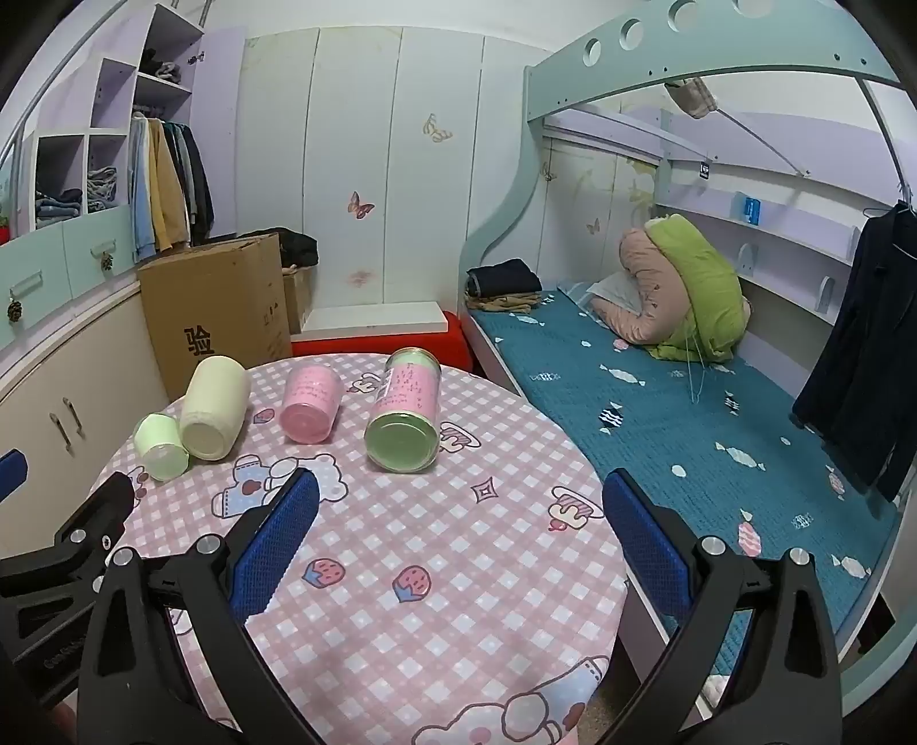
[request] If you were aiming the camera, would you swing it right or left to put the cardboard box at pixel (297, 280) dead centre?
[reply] left
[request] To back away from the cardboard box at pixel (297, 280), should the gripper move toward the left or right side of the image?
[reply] right
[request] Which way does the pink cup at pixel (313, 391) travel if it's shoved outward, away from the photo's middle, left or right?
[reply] left
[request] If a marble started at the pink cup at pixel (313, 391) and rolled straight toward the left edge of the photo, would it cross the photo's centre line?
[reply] no
